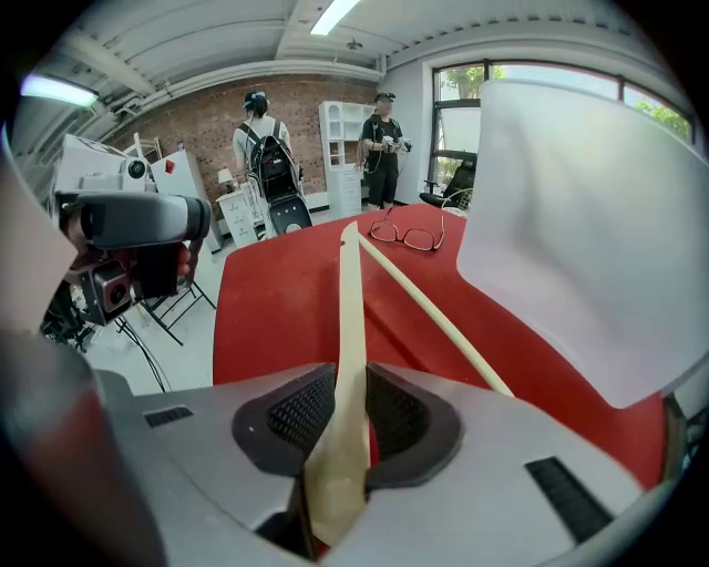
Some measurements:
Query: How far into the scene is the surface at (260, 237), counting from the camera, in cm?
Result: About 229.6 cm.
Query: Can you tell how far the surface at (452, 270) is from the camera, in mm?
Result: 243 mm.
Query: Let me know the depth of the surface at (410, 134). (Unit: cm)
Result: The depth is 227.4 cm.
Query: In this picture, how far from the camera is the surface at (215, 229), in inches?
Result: Looks like 85.6 in.
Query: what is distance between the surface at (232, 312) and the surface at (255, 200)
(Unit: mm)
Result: Around 2138 mm, point to point.
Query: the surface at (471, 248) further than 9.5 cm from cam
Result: yes
